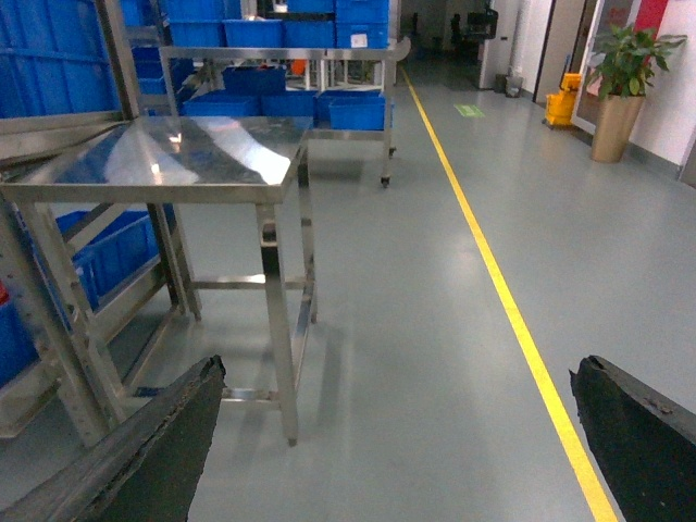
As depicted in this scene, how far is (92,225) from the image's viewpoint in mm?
1030

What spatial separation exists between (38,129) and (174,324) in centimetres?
89.1

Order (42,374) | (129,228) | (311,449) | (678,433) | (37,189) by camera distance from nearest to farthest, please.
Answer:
(678,433), (37,189), (42,374), (311,449), (129,228)

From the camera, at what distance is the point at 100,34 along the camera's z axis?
4.183 ft

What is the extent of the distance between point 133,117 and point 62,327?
2.245 ft

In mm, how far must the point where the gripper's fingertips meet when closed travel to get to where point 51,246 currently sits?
1033

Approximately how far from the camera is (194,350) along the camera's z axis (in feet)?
5.213

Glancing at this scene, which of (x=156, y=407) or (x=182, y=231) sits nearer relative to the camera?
(x=156, y=407)

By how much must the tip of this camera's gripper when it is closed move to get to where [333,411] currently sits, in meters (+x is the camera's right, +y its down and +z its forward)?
(-0.076, 0.411, 1.242)

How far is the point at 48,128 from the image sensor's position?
1.032m

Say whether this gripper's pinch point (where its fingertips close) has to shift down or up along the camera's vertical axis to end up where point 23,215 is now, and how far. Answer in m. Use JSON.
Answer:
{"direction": "up", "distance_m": 0.131}

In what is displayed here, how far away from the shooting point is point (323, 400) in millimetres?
1384

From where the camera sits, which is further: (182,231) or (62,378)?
(182,231)

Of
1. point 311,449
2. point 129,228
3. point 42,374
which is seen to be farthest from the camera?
point 129,228

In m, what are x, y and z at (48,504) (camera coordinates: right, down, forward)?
(-0.042, 0.032, 0.060)

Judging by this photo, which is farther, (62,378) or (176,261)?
(176,261)

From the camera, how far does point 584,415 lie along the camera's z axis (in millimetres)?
97

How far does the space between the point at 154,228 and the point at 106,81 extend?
0.481 m

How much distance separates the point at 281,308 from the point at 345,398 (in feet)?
1.783

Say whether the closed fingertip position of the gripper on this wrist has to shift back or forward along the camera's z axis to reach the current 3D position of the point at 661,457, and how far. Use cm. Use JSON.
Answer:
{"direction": "back", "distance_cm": 2.5}

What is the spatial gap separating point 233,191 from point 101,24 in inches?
31.84

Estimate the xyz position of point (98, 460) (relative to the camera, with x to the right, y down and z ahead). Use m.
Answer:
(-0.040, 0.030, 0.068)

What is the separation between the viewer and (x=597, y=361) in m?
0.098

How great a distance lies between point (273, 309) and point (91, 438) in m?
0.656

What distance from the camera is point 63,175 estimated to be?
0.879 metres

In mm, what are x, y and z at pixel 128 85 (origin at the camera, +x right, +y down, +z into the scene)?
(-674, -553, 1299)

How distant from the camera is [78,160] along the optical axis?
0.964 meters
